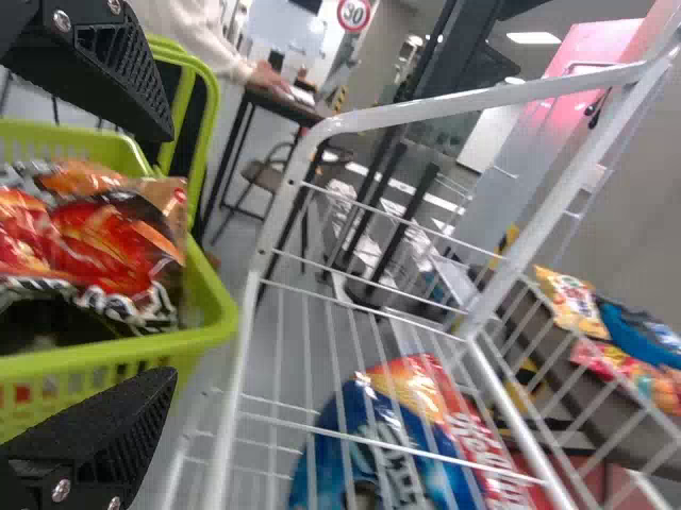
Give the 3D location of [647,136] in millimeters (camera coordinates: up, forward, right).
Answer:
(437, 1557, 1133)

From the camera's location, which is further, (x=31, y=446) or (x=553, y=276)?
(x=553, y=276)

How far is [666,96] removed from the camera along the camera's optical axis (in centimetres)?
152.3

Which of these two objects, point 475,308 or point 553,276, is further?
point 553,276

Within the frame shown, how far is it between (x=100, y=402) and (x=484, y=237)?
2.445m

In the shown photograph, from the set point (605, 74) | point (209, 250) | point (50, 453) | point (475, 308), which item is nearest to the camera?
point (50, 453)

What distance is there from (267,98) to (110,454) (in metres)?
1.419

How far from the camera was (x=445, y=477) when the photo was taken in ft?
1.016

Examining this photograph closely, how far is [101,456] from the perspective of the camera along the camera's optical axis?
4.09 inches

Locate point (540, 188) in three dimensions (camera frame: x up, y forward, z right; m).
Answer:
(0.315, 2.046, 0.954)

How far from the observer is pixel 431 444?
1.030ft

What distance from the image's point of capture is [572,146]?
191.4 centimetres

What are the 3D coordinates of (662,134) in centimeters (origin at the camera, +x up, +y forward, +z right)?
(43.3, 151.6, 115.7)

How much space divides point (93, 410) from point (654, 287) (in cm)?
195.3

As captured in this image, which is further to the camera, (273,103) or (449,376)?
(273,103)

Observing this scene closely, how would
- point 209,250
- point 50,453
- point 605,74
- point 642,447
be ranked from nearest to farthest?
1. point 50,453
2. point 605,74
3. point 642,447
4. point 209,250

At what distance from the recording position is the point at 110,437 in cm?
10.9

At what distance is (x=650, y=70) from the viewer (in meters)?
0.355

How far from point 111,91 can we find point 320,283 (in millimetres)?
2353

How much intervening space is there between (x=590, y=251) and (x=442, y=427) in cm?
164.4

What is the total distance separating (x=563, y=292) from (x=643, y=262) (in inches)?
20.93

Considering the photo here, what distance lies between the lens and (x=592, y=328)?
1.226 meters

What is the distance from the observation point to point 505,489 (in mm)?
309
